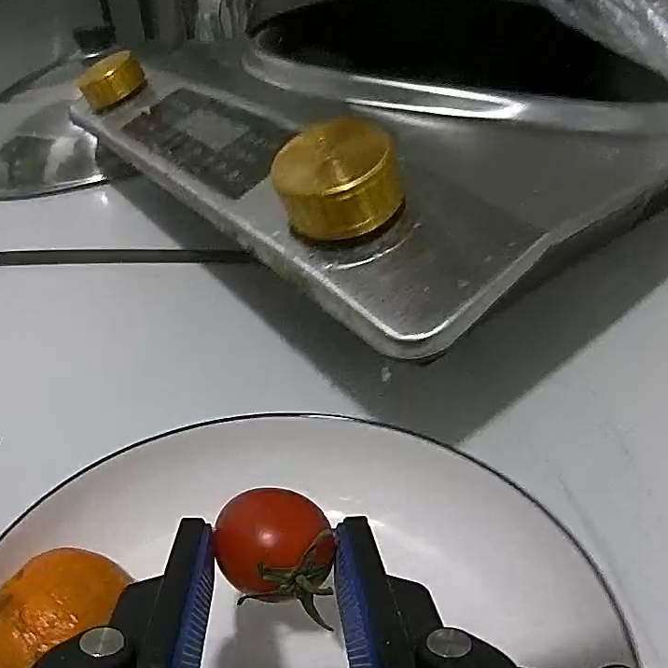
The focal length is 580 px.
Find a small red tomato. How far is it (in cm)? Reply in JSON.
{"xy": [267, 538], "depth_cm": 11.5}
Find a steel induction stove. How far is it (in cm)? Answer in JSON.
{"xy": [430, 258], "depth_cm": 15.8}
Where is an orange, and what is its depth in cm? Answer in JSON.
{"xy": [48, 608], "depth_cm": 11.4}
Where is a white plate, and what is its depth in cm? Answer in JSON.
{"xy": [514, 510], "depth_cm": 14.1}
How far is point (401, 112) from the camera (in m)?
0.224
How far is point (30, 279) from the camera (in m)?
0.306
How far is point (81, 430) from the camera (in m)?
0.219
